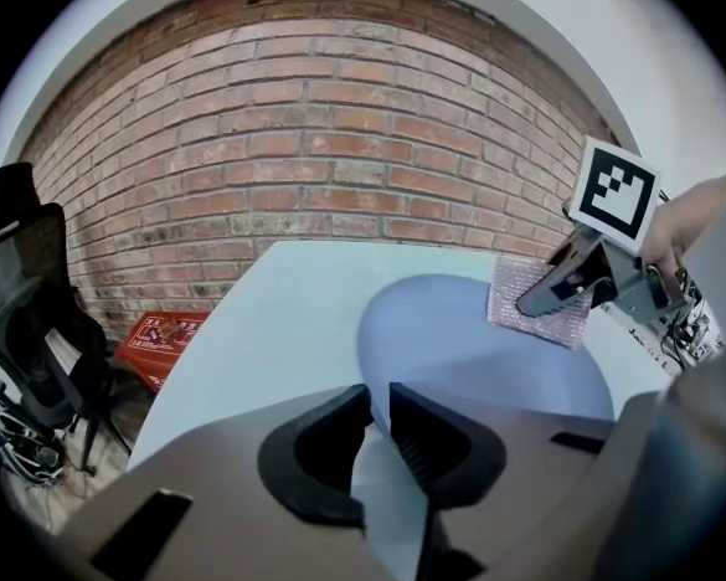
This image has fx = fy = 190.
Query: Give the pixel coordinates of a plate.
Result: <472, 353>
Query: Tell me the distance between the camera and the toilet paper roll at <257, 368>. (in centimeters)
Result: Toilet paper roll not found
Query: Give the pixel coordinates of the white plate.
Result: Can't see any white plate
